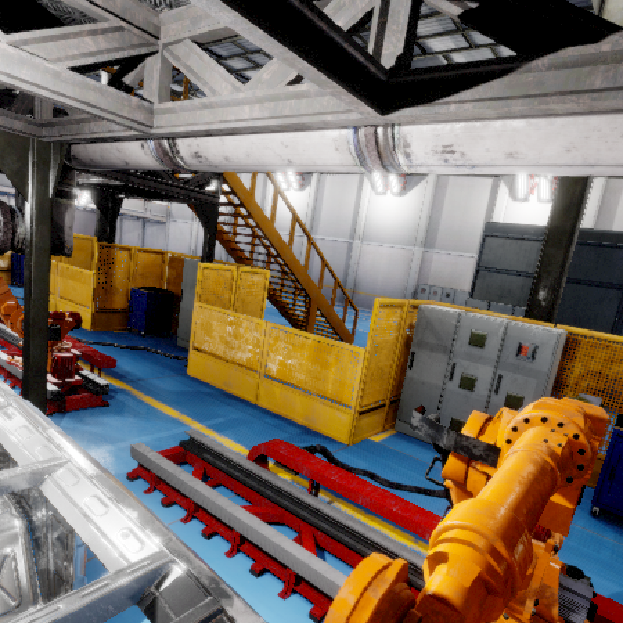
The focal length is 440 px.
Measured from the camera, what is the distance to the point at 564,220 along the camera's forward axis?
743 cm

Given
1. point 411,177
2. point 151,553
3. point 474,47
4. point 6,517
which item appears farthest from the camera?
point 411,177

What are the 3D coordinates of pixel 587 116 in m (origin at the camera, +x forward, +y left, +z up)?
(1.88, -1.13, 0.78)

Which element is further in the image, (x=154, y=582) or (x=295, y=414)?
(x=295, y=414)

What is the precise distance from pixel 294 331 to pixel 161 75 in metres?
4.40

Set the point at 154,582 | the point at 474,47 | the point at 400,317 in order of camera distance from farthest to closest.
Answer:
the point at 474,47
the point at 400,317
the point at 154,582

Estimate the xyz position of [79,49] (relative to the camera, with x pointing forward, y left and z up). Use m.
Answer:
(3.05, 1.50, 1.68)

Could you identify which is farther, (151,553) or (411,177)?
(411,177)

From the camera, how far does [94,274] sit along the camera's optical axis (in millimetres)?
11244

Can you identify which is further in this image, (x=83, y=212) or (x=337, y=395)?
(x=83, y=212)

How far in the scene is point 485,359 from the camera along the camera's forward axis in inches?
259

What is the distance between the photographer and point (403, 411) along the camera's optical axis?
24.2 feet

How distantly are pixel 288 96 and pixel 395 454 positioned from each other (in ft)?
17.3

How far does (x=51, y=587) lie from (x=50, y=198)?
3.84 m

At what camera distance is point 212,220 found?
9072mm

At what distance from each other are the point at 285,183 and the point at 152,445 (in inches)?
1068

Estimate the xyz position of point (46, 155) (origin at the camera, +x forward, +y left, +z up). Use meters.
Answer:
(4.64, 2.66, 1.54)

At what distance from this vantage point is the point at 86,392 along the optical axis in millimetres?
6674

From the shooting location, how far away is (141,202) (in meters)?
38.0

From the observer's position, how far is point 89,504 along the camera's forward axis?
1329 millimetres

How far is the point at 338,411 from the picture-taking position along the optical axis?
6.69 metres

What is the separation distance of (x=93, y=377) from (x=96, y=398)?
1.40 ft

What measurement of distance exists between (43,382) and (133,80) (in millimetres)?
3308
